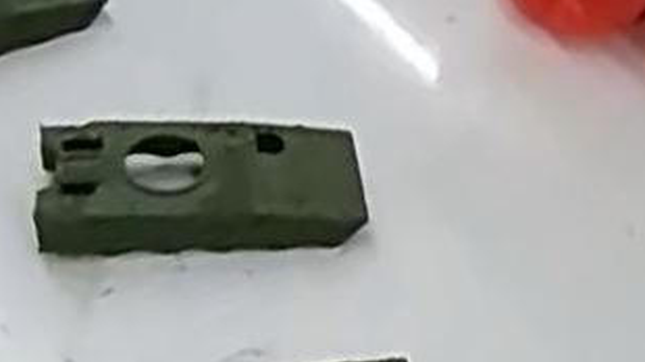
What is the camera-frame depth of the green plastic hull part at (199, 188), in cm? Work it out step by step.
Edge pixels: (39, 190), (365, 190)
Physical size parallel to the image plane ≈ 10.7 cm
Size in pixels = 365 − 39 = 326 px
Focal length ≈ 1370 px
Distance from the camera = focal length × physical size / size in pixels = 1370 × 10.7 / 326 = 45.0 cm
